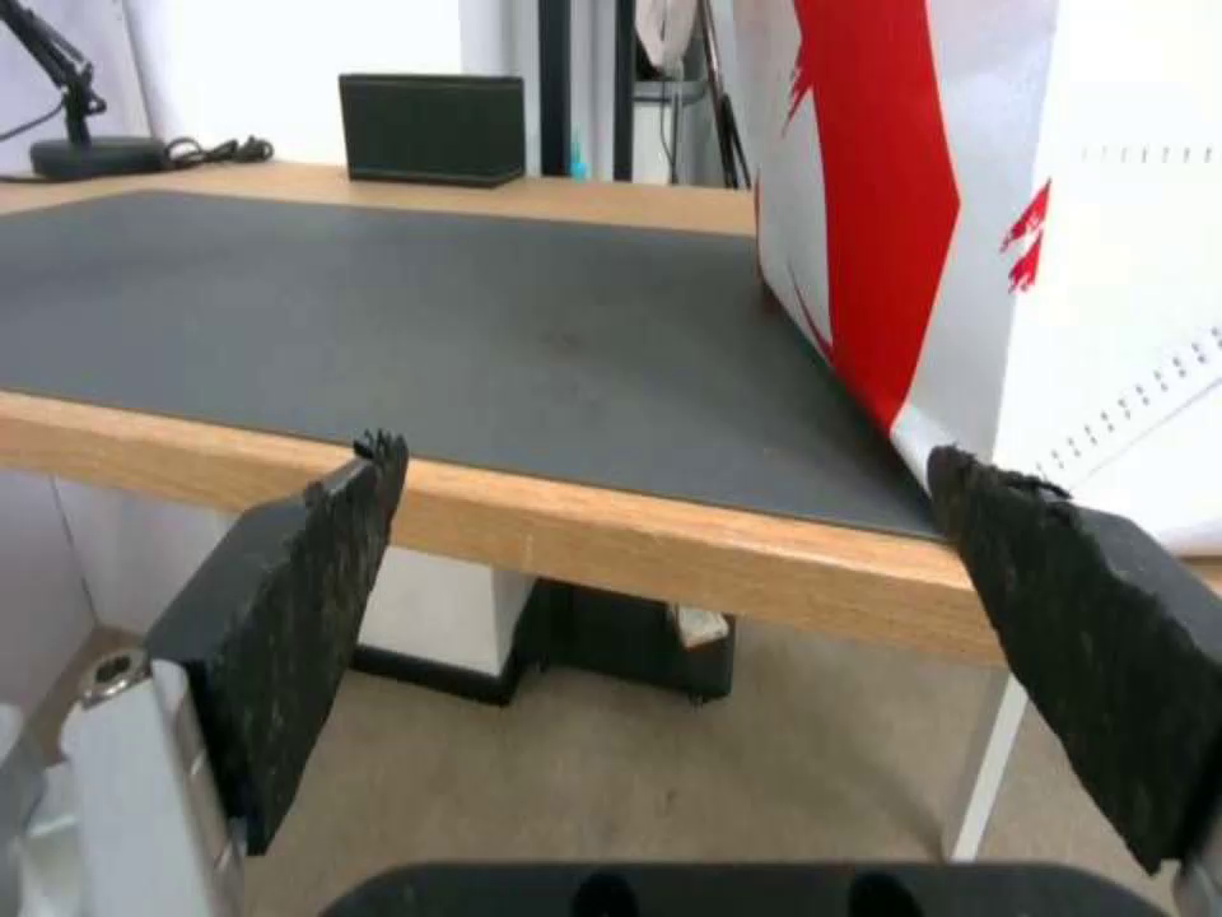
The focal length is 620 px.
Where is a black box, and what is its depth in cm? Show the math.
Location: (414, 129)
Opposite edges: (344, 128), (524, 131)
Size in the image = √((524 - 344)² + (131 - 128)²) = 180 px
Real size ≈ 22.3 cm
Distance from the camera = focal length · real size / size in the image = 620 · 22.3 / 180 = 76.8 cm
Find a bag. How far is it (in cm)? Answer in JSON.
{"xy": [990, 173], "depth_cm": 17.0}
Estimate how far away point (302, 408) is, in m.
0.275
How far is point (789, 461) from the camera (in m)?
0.242
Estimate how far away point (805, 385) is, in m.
0.298
